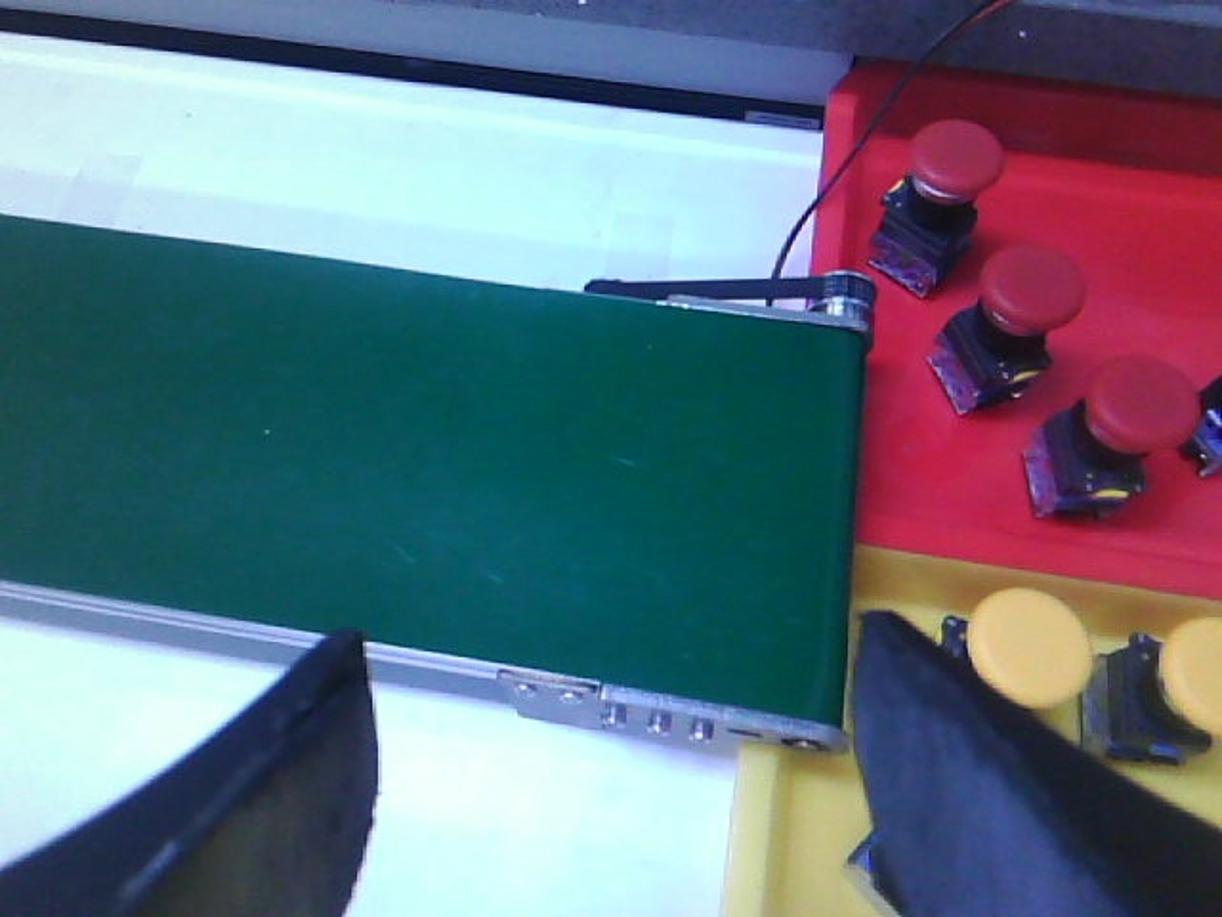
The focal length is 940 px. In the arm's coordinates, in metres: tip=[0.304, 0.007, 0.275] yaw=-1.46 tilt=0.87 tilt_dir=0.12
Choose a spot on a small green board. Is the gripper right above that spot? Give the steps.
Small green board: pixel (583, 486)
Spot straight below the gripper: (638, 877)
Gap right in the picture: about -0.016 m
Gap up in the picture: about 0.118 m
Picture right, in the arm's axes = (cos(yaw), sin(yaw)) = (cos(-1.46), sin(-1.46)) = (0.111, -0.994)
Picture up, in the arm's axes = (-sin(yaw), cos(yaw)) = (0.994, 0.111)
Move = gap right * picture right + gap up * picture up = -0.016 * (0.111, -0.994) + 0.118 * (0.994, 0.111) = (0.116, 0.029) m
New position = tip + move = (0.304, 0.007) + (0.116, 0.029) = (0.420, 0.036) m
Length of the move = sqrt(0.116^2 + 0.029^2) = 0.120 m
Lined up (within 0.02 m)? 0.120 >= 0.02, so no
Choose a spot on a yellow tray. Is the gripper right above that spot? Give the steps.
Yellow tray: pixel (799, 820)
Spot straight below the gripper: (638, 877)
Gap right in the picture: about 0.059 m
Gap up in the picture: about 0.018 m
Picture right, in the arm's axes = (cos(yaw), sin(yaw)) = (cos(-1.46), sin(-1.46)) = (0.111, -0.994)
Picture up, in the arm's axes = (-sin(yaw), cos(yaw)) = (0.994, 0.111)
Move = gap right * picture right + gap up * picture up = 0.059 * (0.111, -0.994) + 0.018 * (0.994, 0.111) = (0.024, -0.057) m
New position = tip + move = (0.304, 0.007) + (0.024, -0.057) = (0.328, -0.050) m
Length of the move = sqrt(0.024^2 + (-0.057)^2) = 0.062 m
Lined up (within 0.02 m)? 0.062 >= 0.02, so no
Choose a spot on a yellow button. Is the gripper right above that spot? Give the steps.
Yellow button: pixel (1028, 644)
Spot straight below the gripper: (638, 877)
Gap right in the picture: about 0.124 m
Gap up in the picture: about 0.059 m
Picture right, in the arm's axes = (cos(yaw), sin(yaw)) = (cos(-1.46), sin(-1.46)) = (0.111, -0.994)
Picture up, in the arm's axes = (-sin(yaw), cos(yaw)) = (0.994, 0.111)
Move = gap right * picture right + gap up * picture up = 0.124 * (0.111, -0.994) + 0.059 * (0.994, 0.111) = (0.072, -0.117) m
New position = tip + move = (0.304, 0.007) + (0.072, -0.117) = (0.376, -0.110) m
Length of the move = sqrt(0.072^2 + (-0.117)^2) = 0.137 m
Lined up (within 0.02 m)? 0.137 >= 0.02, so no
